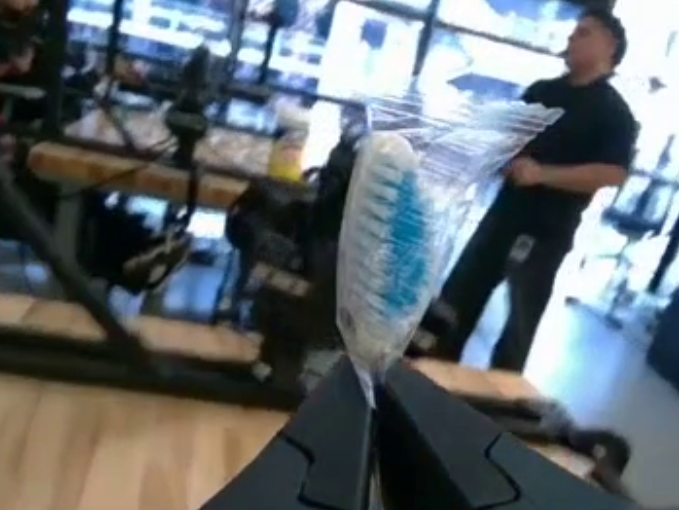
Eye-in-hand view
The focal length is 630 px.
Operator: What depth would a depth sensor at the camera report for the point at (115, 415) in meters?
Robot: 0.61 m
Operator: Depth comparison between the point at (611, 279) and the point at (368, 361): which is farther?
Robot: the point at (611, 279)
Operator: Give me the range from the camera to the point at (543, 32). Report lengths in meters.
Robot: 4.52 m
